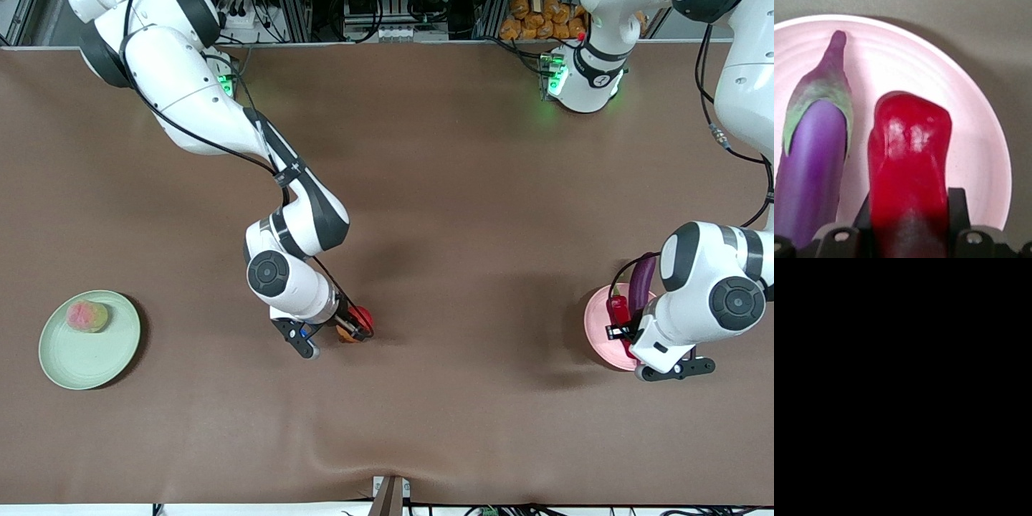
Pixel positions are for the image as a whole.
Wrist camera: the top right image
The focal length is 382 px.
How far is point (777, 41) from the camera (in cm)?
21.9
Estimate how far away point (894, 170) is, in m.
0.117
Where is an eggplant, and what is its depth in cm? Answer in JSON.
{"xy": [812, 164], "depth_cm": 20.2}
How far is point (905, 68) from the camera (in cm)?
22.5
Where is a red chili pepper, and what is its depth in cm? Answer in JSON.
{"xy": [908, 183], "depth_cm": 11.7}
